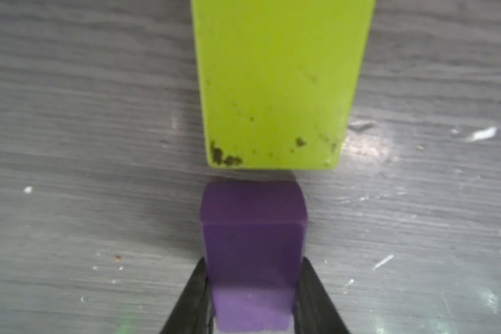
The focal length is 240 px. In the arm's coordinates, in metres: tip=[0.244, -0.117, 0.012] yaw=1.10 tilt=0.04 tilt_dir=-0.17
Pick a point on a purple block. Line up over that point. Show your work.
Purple block: at (258, 285)
Spot straight below the gripper: (250, 273)
Offset right in the image ~ 0.003 m
Offset up in the image ~ 0.013 m (as if seen from straight overhead; perspective puts the point's pixel below the landing spot)
Image right, in the arm's axes = (cos(yaw), sin(yaw)) = (cos(1.10), sin(1.10)) = (0.454, 0.891)
Image up, in the arm's axes = (-sin(yaw), cos(yaw)) = (-0.891, 0.454)
Move = offset right * image right + offset up * image up = 0.003 * (0.454, 0.891) + 0.013 * (-0.891, 0.454) = (-0.010, 0.009) m
Target = tip + move = (0.244, -0.117) + (-0.010, 0.009) = (0.234, -0.108) m
Distance to move = sqrt((-0.010)**2 + 0.009**2) = 0.013 m
Already lined up (within 0.02 m)? 0.013 < 0.02, so yes
